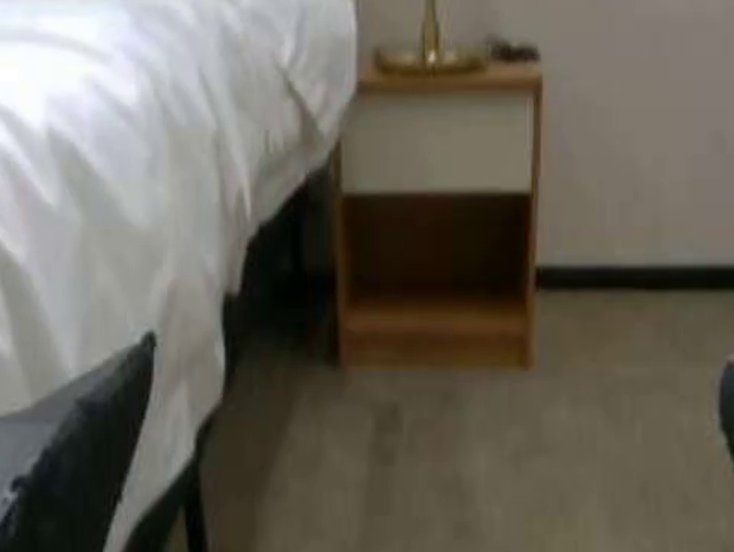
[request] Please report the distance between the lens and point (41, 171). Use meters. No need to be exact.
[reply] Roughly 0.4 metres.
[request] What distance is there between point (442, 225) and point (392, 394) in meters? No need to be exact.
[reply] Roughly 0.4 metres.
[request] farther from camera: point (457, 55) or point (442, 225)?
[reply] Point (442, 225).
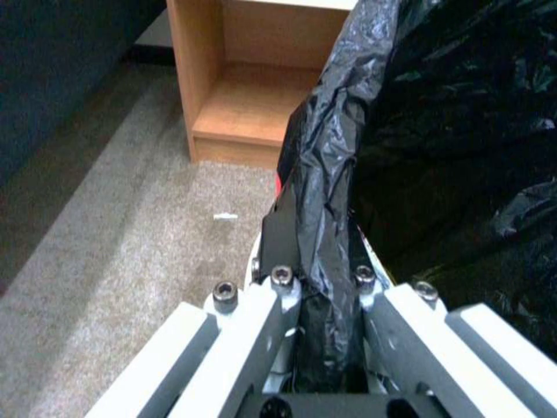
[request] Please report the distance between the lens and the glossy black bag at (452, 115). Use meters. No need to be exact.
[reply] Roughly 0.2 metres.
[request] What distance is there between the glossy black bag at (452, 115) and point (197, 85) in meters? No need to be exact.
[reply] Roughly 0.6 metres.
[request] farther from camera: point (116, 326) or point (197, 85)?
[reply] Point (197, 85).
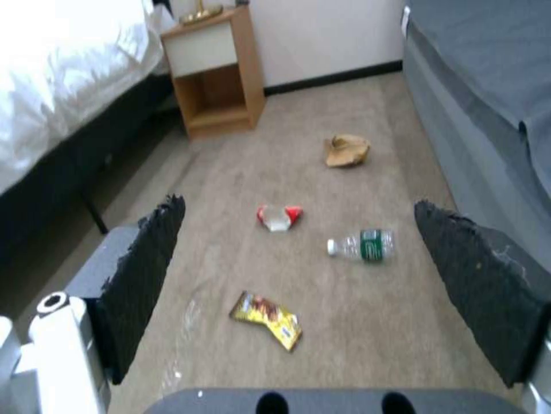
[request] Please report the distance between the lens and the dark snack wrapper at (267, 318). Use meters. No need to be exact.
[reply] Roughly 0.7 metres.
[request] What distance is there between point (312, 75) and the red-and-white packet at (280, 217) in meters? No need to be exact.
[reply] Roughly 1.1 metres.
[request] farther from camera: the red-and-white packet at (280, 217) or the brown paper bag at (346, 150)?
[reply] The brown paper bag.
